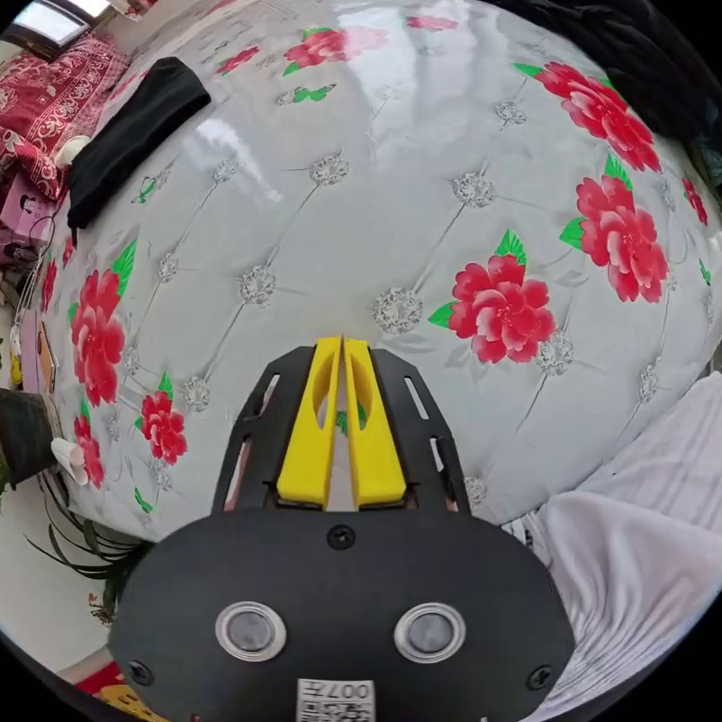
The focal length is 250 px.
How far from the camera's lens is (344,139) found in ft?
0.632

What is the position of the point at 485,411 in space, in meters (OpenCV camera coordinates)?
(0.097, 0.040, 0.182)

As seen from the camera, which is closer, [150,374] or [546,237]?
[546,237]

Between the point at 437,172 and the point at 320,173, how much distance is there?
11.1 centimetres

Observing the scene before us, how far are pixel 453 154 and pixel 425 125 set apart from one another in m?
0.047

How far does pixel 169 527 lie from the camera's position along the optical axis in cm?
23.6

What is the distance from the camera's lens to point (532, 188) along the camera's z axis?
0.557 feet

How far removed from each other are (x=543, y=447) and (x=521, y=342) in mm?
90

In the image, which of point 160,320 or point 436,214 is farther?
point 160,320

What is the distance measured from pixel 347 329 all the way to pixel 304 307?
42 mm

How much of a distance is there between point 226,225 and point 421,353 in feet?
0.748

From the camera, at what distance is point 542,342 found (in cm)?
17.4

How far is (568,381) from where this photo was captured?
6.67 inches

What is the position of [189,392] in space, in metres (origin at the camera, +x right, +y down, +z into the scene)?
(-0.178, 0.036, 0.226)

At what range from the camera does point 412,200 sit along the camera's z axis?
0.188m

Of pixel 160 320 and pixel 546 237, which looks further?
pixel 160 320

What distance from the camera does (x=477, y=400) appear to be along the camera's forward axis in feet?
0.603

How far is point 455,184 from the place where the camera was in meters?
0.181

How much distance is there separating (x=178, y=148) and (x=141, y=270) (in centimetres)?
19.7

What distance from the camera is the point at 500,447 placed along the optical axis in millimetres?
180

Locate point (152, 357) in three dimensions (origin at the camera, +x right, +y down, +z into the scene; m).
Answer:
(-0.242, 0.001, 0.234)
